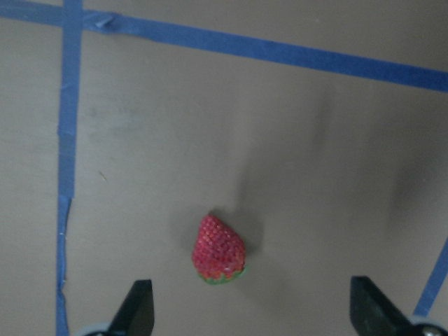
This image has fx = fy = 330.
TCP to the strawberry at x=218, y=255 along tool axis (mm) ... 18
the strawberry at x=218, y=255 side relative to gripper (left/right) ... left
